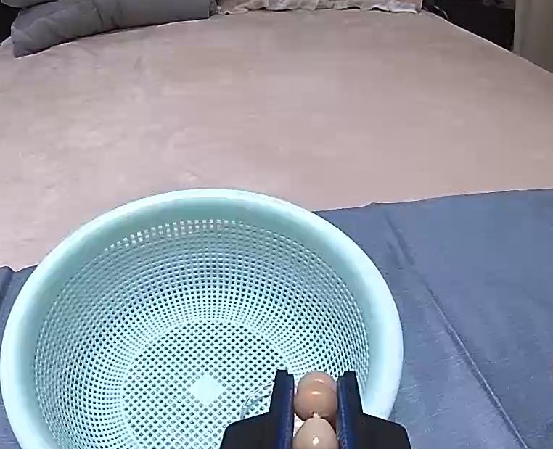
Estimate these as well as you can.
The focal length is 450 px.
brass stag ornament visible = No
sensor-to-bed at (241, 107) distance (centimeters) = 60.9
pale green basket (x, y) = (81, 252)
